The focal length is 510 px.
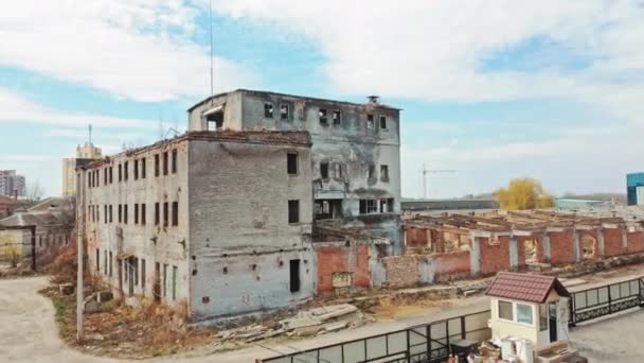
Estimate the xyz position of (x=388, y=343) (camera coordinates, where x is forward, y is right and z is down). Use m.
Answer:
(16.25, 2.09, 5.11)

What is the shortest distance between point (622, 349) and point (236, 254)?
52.1ft

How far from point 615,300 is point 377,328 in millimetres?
11413

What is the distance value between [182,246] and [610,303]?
64.6 feet

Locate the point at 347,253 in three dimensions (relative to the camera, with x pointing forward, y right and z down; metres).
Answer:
(27.11, 1.37, 3.77)

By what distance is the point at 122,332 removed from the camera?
76.6 feet

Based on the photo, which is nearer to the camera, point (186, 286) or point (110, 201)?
point (186, 286)

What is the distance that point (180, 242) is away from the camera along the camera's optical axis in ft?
76.2

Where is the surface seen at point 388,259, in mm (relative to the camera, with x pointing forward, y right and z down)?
(28734, 3702, 4354)

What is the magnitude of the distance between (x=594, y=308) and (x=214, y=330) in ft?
55.4

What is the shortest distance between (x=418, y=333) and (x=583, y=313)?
9886 millimetres

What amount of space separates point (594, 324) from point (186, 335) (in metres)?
17.3

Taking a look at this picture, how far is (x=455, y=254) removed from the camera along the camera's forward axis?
31.6 m

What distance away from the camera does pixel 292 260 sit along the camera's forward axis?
25.5 metres

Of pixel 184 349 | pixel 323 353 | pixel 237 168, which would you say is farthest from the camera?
pixel 237 168

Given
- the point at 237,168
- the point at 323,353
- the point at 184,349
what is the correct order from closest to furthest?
1. the point at 323,353
2. the point at 184,349
3. the point at 237,168

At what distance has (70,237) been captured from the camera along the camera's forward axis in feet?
180

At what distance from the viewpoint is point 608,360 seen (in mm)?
17531

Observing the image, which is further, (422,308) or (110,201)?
(110,201)

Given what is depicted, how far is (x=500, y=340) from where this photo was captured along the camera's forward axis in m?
16.8

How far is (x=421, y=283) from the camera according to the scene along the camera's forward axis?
97.7 ft

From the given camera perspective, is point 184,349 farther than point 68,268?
No

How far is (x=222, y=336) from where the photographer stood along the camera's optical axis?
21156mm
